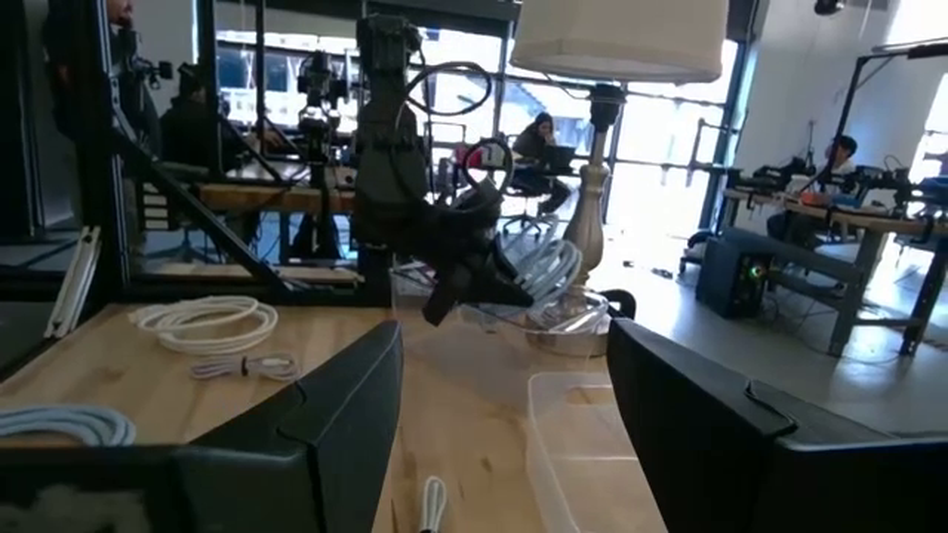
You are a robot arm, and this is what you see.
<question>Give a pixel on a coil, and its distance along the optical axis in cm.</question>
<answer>(x=536, y=274), 55.2 cm</answer>
